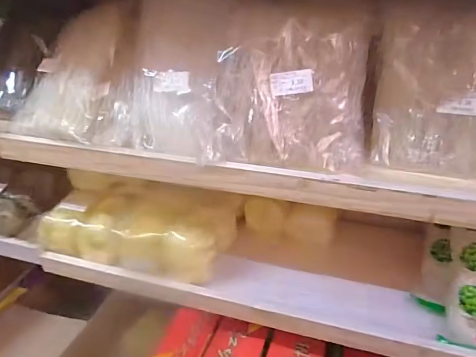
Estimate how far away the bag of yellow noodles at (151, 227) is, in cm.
81.3
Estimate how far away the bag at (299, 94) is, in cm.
54.3
